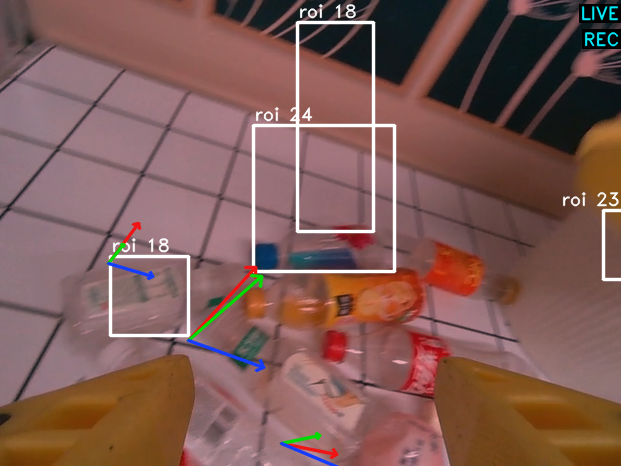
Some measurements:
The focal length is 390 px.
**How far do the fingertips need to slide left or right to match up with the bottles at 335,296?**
right 2.4 cm

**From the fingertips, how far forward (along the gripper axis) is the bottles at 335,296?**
25.0 cm

